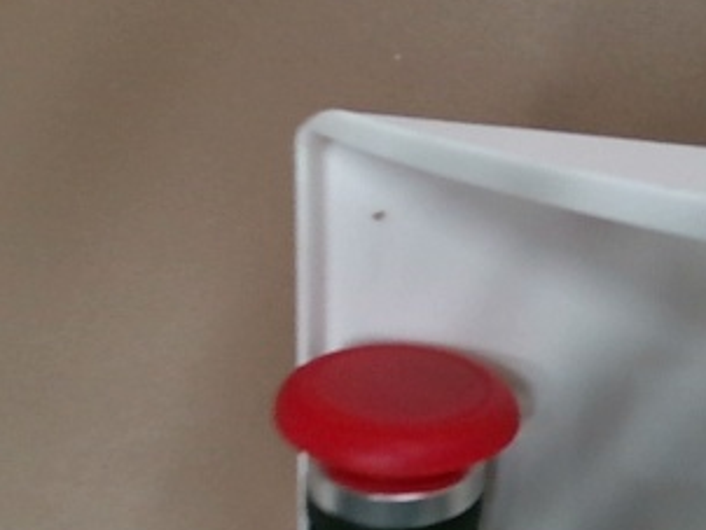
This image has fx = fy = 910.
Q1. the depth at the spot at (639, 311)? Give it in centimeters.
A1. Approx. 17.9 centimeters.

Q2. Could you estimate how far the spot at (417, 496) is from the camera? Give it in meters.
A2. Approx. 0.165 meters.

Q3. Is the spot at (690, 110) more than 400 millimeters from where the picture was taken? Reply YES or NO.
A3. NO.

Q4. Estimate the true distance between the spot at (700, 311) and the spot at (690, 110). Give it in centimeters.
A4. Approx. 11.1 centimeters.

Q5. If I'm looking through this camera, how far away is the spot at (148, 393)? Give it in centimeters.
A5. Approx. 35.1 centimeters.

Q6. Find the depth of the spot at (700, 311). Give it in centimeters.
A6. Approx. 17.5 centimeters.

